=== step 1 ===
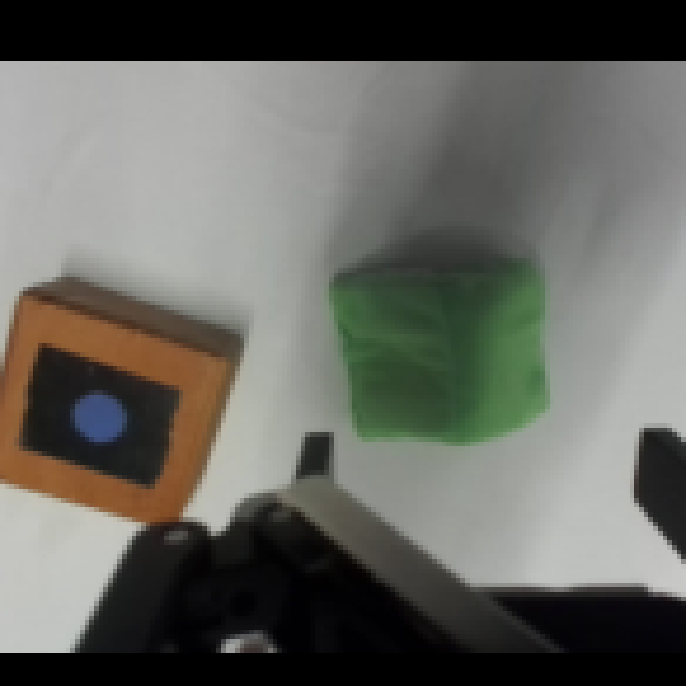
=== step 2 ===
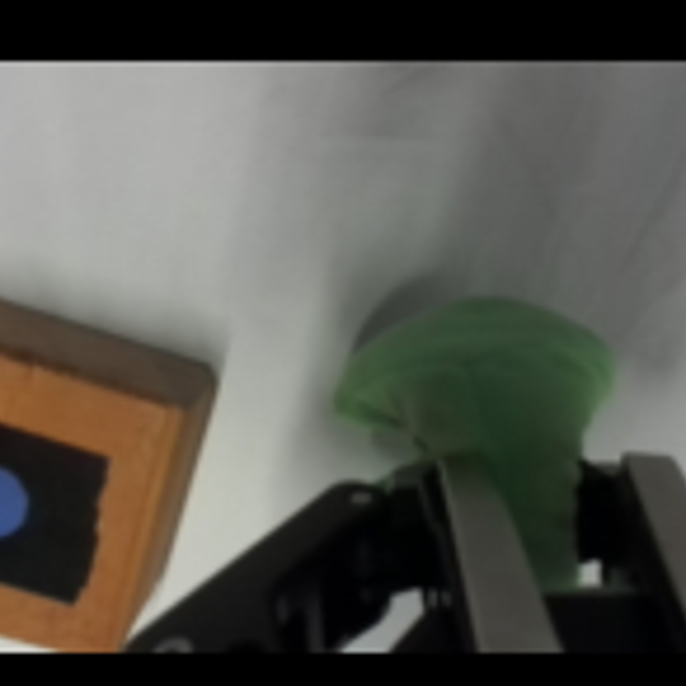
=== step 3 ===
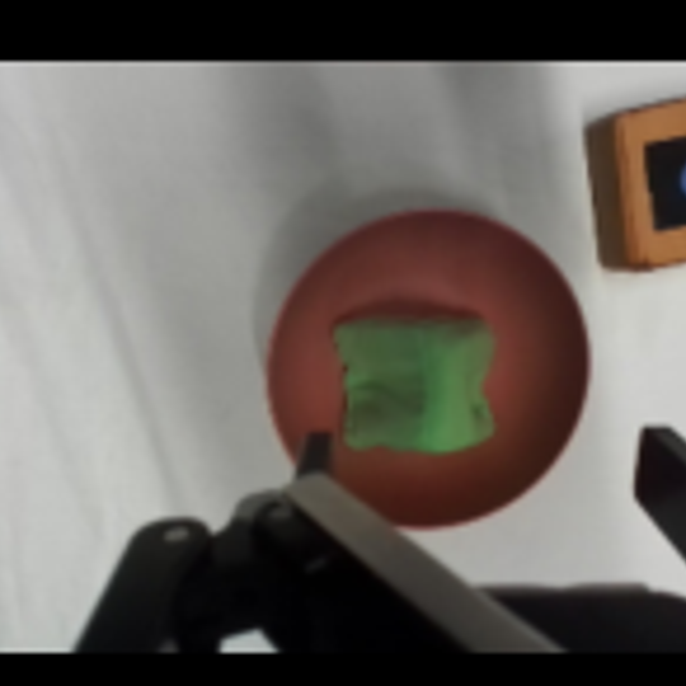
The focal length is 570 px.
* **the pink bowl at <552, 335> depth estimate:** 0.321 m.
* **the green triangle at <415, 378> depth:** 0.320 m.
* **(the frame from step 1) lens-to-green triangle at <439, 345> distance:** 0.226 m.
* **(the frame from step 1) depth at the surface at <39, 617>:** 0.309 m.
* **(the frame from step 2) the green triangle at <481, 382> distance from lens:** 0.132 m.
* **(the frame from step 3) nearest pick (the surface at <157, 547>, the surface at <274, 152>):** The surface at <157, 547>.
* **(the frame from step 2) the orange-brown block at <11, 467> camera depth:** 0.156 m.
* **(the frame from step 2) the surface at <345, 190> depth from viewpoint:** 0.173 m.
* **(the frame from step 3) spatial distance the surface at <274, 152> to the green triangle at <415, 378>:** 0.154 m.
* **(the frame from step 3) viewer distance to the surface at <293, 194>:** 0.340 m.
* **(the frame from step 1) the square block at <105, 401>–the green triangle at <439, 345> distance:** 0.141 m.
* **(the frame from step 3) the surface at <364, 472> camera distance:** 0.340 m.
